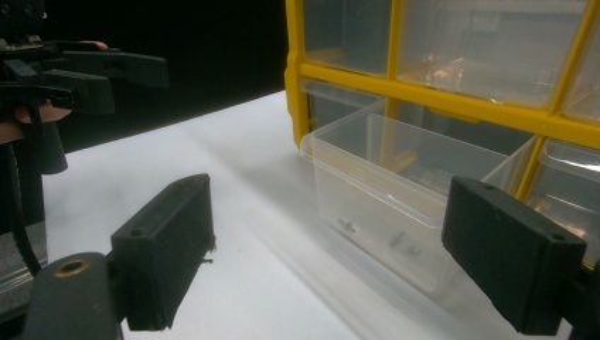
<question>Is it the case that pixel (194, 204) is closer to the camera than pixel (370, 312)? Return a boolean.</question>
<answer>true</answer>
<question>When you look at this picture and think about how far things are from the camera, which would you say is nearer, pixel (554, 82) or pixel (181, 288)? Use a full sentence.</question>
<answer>Of pixel (554, 82) and pixel (181, 288), the camera is closer to pixel (181, 288).</answer>
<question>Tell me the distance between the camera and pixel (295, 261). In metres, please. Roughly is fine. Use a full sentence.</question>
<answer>Pixel (295, 261) sits 0.26 m from the camera.</answer>
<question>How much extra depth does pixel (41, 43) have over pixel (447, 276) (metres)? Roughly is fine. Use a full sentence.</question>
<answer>The depth offset of pixel (41, 43) relative to pixel (447, 276) is 0.06 m.</answer>
